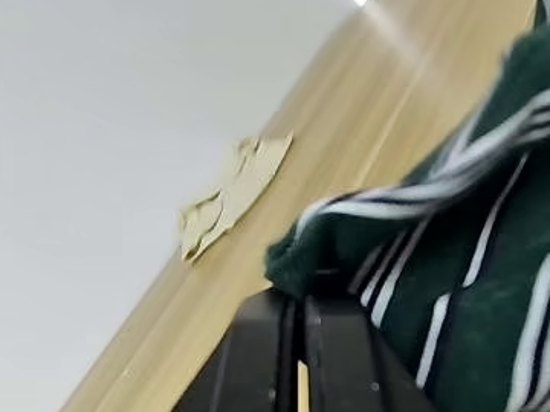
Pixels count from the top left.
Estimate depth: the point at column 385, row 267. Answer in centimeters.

around 9.1 cm

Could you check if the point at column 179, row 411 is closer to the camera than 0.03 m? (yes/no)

no

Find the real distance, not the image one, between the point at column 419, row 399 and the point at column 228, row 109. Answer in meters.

around 0.751 m

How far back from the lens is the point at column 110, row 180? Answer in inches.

around 26.5 in

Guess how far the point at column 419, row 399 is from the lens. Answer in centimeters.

around 6.2 cm

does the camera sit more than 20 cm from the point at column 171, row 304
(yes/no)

yes

